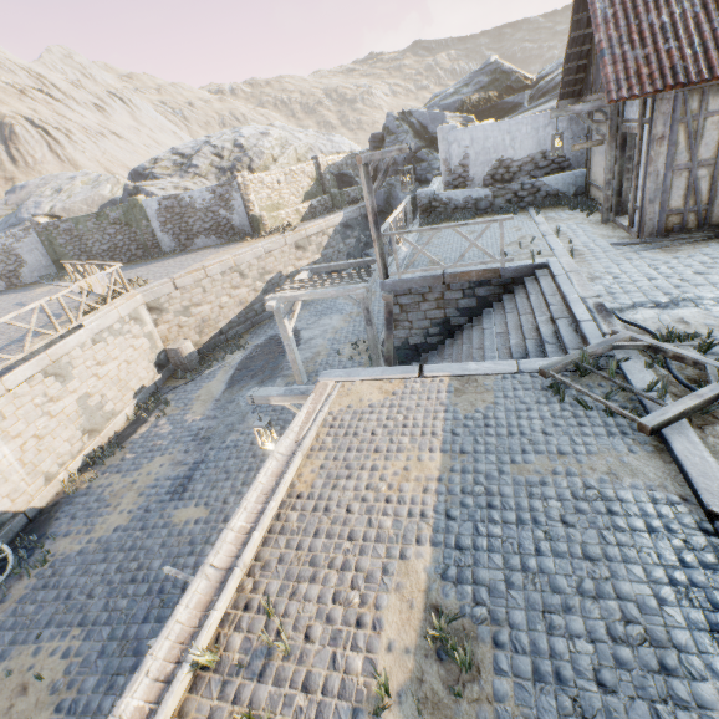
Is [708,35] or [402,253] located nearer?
[708,35]

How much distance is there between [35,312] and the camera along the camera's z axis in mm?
11126

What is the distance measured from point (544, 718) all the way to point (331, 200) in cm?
2574

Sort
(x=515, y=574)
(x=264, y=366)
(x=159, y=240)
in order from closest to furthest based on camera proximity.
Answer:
(x=515, y=574)
(x=264, y=366)
(x=159, y=240)

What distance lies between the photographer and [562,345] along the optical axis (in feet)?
21.0

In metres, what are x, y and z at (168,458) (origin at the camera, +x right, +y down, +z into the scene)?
(-5.29, 2.73, 11.17)

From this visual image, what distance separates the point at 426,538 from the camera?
142 inches

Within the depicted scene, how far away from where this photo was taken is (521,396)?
507cm

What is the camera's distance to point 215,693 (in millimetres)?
2889

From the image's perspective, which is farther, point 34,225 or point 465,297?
point 34,225

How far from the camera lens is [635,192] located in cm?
906

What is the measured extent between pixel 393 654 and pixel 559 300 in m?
6.76

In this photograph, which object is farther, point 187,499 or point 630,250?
point 187,499

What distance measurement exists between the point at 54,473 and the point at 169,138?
83884mm

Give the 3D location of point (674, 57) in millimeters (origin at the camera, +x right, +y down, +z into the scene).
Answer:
(6050, -5786, 7453)

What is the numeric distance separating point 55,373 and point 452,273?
1123cm

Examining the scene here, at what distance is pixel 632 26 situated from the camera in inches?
311

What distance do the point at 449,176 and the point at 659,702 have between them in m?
16.0

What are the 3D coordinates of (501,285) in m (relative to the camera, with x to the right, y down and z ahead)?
(3.51, -1.83, 9.70)

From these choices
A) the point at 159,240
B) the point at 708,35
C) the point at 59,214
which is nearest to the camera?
the point at 708,35

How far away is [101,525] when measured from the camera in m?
9.40

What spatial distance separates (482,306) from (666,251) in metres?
3.89

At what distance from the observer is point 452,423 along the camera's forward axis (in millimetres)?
4895
